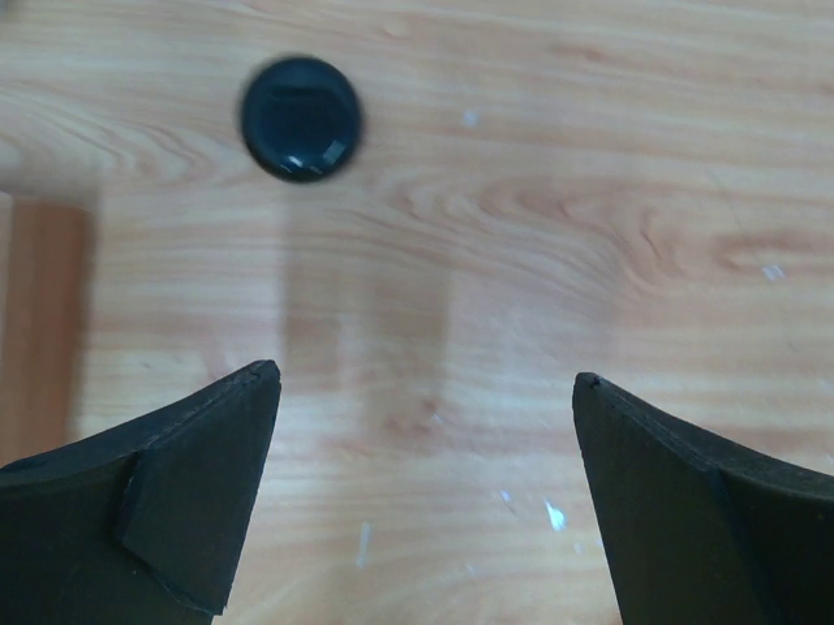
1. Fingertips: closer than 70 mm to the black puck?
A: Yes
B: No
B
